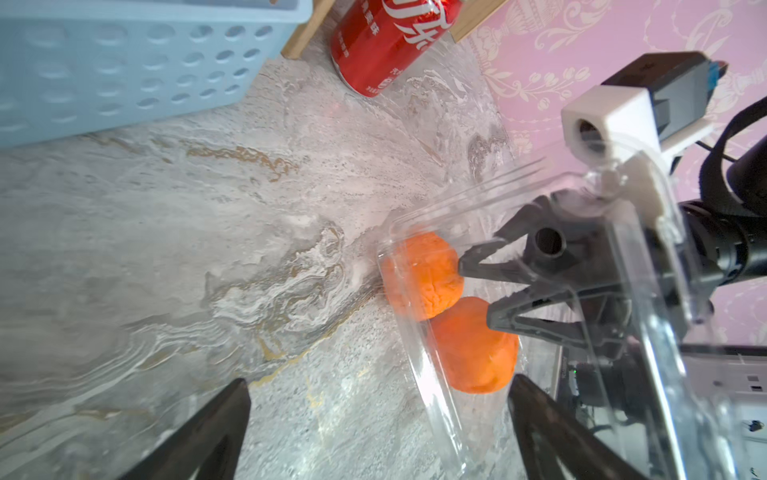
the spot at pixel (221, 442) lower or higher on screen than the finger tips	lower
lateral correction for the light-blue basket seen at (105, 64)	left
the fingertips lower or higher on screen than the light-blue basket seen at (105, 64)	lower
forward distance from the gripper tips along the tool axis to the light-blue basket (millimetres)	51
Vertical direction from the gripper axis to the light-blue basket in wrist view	up
